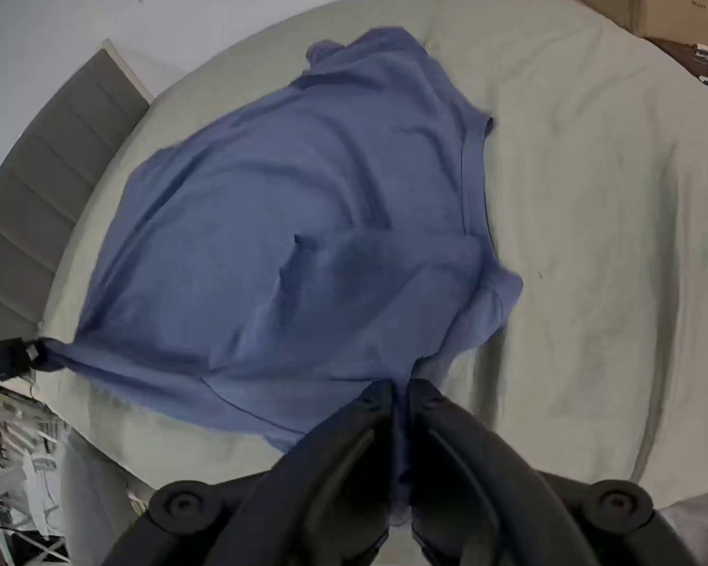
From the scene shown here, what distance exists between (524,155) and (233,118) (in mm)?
408

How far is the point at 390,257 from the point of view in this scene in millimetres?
212

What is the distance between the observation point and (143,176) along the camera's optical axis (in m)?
0.468

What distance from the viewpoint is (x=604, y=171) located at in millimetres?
178

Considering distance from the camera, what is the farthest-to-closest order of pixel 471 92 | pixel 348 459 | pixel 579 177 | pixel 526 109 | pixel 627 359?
pixel 471 92
pixel 526 109
pixel 579 177
pixel 627 359
pixel 348 459

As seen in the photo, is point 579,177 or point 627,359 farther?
point 579,177

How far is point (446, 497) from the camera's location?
2.59 inches

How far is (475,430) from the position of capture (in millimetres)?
71

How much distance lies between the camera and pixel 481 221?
20.2 centimetres

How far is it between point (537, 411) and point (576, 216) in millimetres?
142

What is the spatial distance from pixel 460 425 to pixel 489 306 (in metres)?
0.111

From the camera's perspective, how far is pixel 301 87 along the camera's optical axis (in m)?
0.359

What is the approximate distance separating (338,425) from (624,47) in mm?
570

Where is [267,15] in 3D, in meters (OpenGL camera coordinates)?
(-0.330, 0.874, -0.714)

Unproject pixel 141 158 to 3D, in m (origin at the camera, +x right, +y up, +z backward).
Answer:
(-0.529, 0.282, -0.578)

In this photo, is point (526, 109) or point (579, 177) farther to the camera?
point (526, 109)

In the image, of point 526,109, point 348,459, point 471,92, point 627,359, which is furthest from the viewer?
point 471,92

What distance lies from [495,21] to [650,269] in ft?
1.522

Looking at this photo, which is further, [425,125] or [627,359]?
[425,125]

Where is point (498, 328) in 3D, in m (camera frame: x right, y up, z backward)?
(0.088, -0.029, -0.170)

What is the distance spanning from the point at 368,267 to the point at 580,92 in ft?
0.977

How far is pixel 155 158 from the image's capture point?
1.574 feet

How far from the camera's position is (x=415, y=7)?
1.451ft
